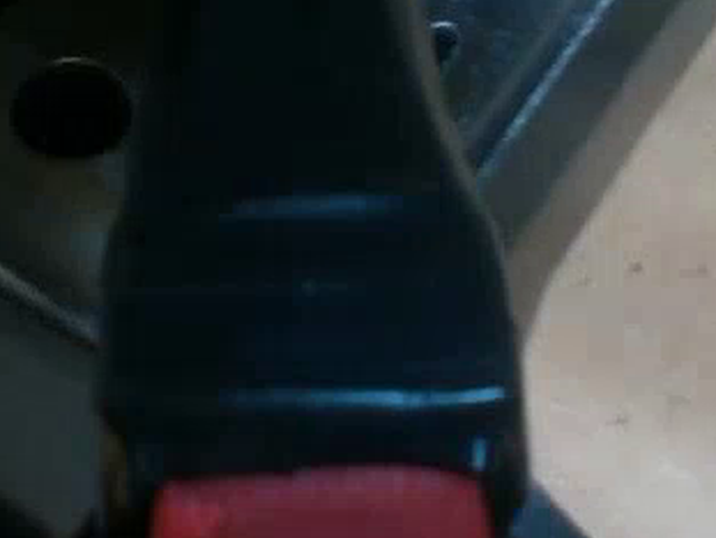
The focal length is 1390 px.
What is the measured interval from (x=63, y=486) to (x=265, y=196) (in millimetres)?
108

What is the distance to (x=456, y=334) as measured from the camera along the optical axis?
0.090 meters

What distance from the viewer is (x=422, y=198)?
95 millimetres

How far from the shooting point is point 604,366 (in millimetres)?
272

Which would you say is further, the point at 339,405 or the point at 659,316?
the point at 659,316

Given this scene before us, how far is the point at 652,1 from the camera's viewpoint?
0.248 m

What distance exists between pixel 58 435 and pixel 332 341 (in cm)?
11.4

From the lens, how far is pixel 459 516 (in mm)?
86

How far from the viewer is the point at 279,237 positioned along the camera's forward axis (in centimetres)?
9.3

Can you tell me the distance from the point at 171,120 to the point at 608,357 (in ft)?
0.608

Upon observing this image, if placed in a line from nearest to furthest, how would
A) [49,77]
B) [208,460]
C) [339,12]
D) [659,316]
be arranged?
[208,460] → [339,12] → [49,77] → [659,316]

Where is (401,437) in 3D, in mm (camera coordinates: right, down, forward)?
(3, 10, 87)

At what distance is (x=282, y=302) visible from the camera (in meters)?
0.090

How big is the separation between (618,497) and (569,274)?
46mm

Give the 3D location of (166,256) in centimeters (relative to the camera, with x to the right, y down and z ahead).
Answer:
(-1.3, -0.1, 9.2)

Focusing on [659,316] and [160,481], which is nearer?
[160,481]

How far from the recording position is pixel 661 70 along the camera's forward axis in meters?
0.257

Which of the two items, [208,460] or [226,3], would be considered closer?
[208,460]

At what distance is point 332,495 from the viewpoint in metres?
0.085

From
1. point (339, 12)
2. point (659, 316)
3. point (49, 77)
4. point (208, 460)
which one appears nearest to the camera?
point (208, 460)

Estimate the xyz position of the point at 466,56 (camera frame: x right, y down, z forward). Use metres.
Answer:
(0.018, -0.035, 0.232)

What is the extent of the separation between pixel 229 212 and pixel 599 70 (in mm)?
156

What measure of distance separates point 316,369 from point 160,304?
0.037 ft
